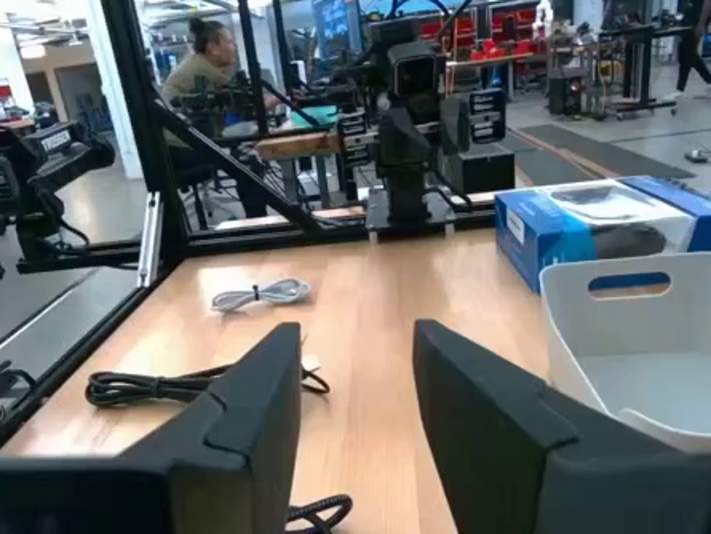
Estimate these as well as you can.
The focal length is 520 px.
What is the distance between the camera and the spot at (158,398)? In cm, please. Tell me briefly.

The spot at (158,398) sits 43.9cm from the camera.

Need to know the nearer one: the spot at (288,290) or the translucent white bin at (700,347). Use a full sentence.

Weighing the spot at (288,290) against the translucent white bin at (700,347) for camera distance, the nearer is the translucent white bin at (700,347).

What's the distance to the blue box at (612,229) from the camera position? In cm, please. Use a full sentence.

The distance between the camera and the blue box at (612,229) comes out to 53.3cm.

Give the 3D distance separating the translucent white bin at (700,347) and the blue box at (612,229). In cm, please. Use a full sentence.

The real-world distance between the translucent white bin at (700,347) and the blue box at (612,229) is approximately 15.1cm.

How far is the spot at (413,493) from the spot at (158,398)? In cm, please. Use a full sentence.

The distance from the spot at (413,493) to the spot at (158,398) is 23.6cm.

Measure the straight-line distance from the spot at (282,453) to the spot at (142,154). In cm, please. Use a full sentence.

A straight line from the spot at (282,453) to the spot at (142,154) would be 77.7cm long.

